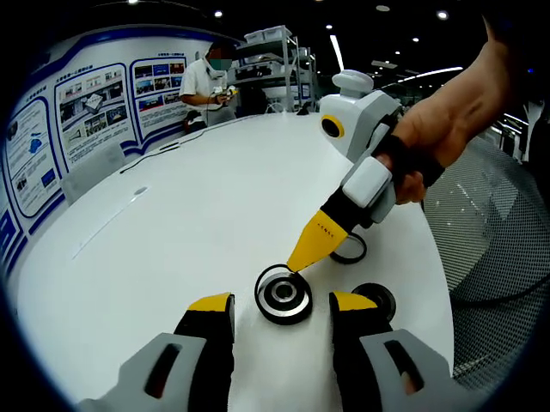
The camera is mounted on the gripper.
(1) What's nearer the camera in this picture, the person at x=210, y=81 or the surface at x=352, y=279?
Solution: surface at x=352, y=279
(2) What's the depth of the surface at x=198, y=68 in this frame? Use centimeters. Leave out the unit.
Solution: 101.3
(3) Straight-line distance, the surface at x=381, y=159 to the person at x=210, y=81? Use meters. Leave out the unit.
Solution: 1.609
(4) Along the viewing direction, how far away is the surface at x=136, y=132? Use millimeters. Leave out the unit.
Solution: 1527
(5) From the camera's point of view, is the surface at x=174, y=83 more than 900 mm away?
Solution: yep
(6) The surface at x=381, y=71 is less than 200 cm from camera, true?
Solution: nope
